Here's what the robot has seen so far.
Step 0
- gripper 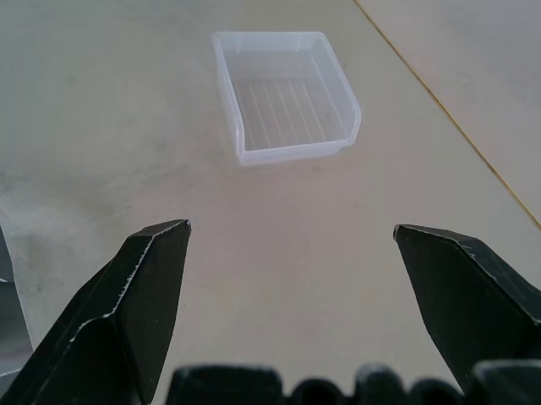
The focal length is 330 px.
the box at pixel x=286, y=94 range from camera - 31 cm
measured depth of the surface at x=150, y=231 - 8 cm
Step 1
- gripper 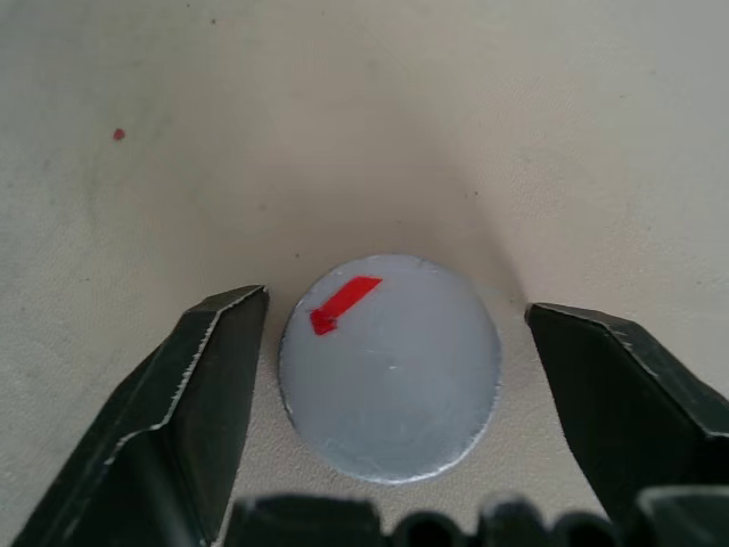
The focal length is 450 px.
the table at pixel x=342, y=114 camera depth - 12 cm
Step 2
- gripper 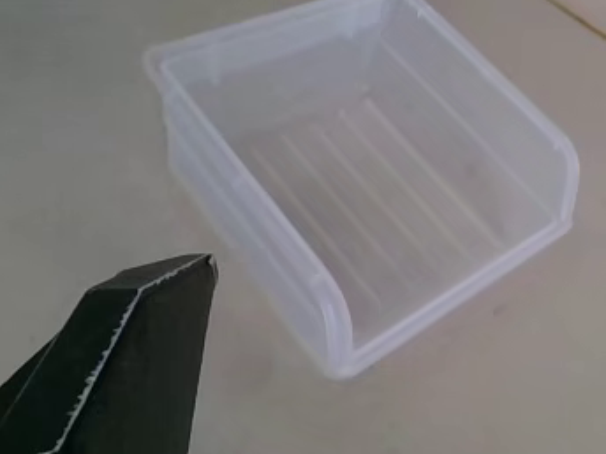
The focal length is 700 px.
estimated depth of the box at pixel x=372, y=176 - 25 cm
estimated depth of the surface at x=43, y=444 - 6 cm
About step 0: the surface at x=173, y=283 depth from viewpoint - 9 cm
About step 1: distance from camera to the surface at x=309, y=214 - 11 cm
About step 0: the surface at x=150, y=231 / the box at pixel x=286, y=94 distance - 25 cm
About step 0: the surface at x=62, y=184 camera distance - 23 cm
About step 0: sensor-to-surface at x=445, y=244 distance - 8 cm
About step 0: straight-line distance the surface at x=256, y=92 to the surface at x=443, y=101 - 20 cm
